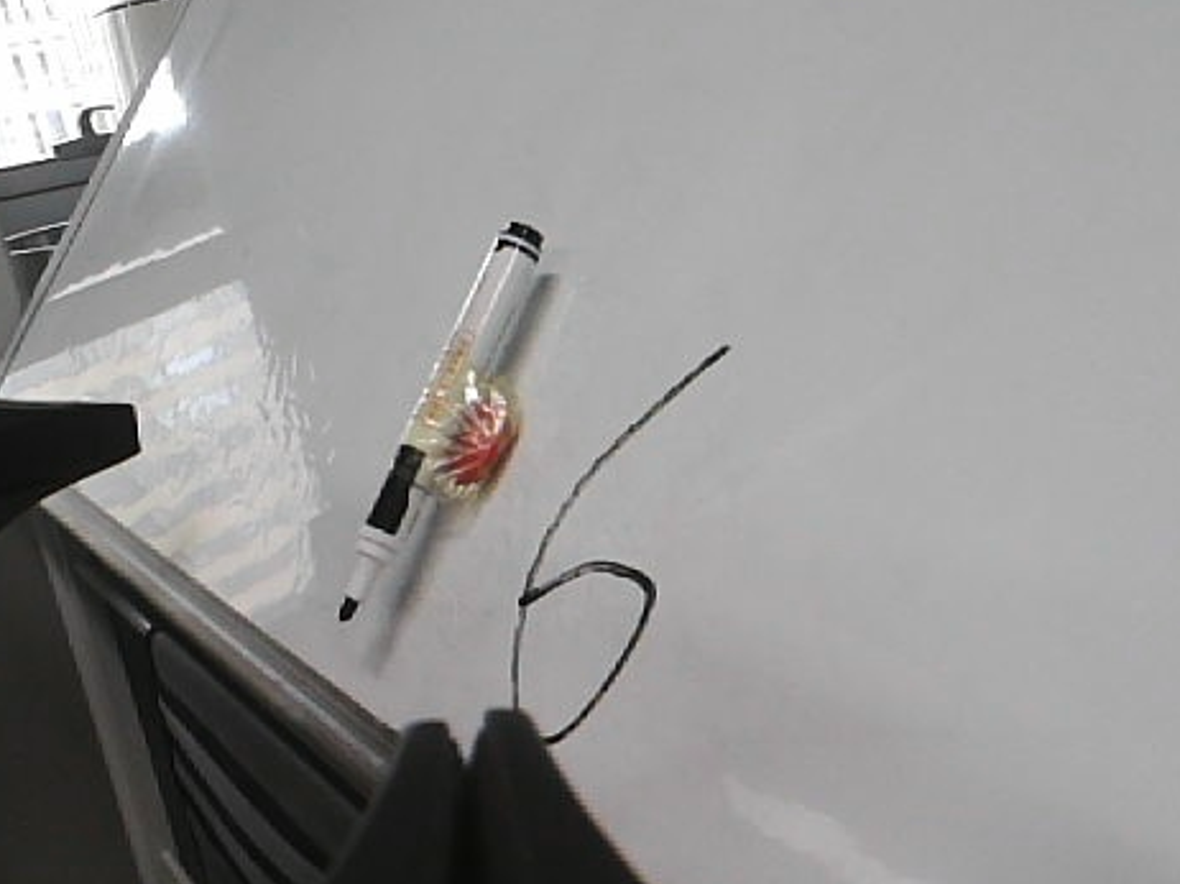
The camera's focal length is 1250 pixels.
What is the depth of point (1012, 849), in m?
0.228
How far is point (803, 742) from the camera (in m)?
0.270
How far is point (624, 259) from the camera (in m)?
0.387
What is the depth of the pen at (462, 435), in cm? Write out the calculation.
True size ≈ 3.2 cm
Edge pixels: (414, 413), (504, 455)
Size in pixels = √((504 − 414)² + (455 − 413)²) = 99 px
Distance = focal length × true size ÷ size in pixels = 1250 × 3.2 ÷ 99 = 40.4 cm
